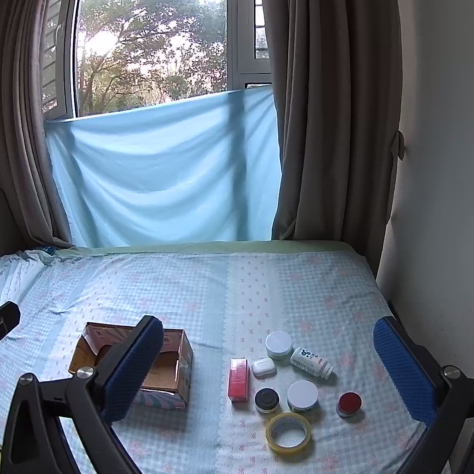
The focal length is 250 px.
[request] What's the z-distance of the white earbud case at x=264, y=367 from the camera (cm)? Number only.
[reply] 57.0
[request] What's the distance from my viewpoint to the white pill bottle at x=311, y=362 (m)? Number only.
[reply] 0.548
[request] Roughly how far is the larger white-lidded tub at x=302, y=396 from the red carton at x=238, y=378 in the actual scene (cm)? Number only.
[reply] 15.6
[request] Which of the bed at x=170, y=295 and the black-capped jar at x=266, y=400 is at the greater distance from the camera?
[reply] bed
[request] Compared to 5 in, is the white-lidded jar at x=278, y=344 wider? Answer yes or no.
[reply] No
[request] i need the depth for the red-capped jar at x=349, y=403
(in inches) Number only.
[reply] 17.8
